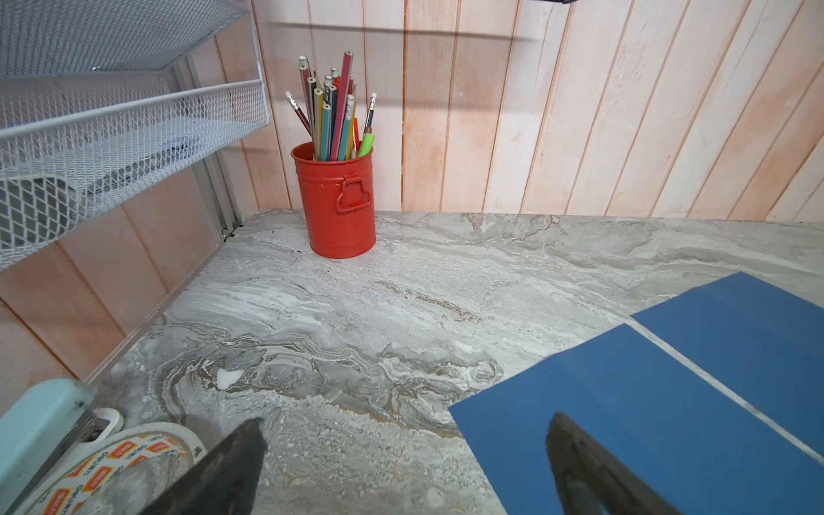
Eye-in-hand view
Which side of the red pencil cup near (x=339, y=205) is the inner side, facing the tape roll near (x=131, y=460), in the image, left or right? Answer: left
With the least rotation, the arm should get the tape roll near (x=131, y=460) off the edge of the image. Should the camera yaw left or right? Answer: right
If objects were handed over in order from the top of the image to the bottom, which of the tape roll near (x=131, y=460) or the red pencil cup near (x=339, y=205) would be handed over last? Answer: the tape roll
